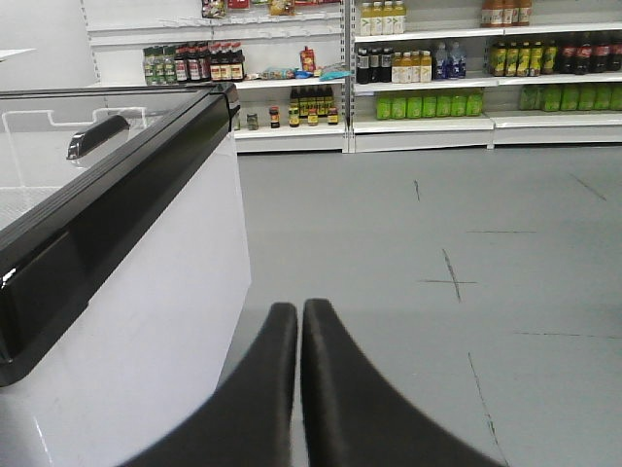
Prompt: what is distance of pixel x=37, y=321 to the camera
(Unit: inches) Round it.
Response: About 13 inches.

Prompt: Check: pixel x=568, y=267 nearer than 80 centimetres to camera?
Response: No.

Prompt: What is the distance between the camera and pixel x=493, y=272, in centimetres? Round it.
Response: About 175 centimetres.

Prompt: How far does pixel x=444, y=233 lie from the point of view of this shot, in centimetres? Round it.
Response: About 202 centimetres.

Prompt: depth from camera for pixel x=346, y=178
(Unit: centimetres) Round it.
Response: About 263 centimetres.

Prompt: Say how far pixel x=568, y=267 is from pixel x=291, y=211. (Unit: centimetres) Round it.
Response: About 117 centimetres.

